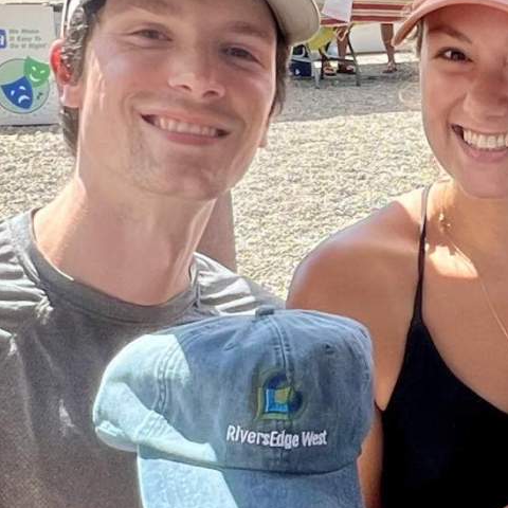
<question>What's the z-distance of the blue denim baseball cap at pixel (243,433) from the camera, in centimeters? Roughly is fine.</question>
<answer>approximately 99 centimeters</answer>
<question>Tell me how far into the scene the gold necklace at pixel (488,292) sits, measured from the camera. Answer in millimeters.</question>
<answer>approximately 1379 millimeters</answer>
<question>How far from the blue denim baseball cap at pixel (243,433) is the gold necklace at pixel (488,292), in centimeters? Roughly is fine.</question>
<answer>approximately 44 centimeters</answer>
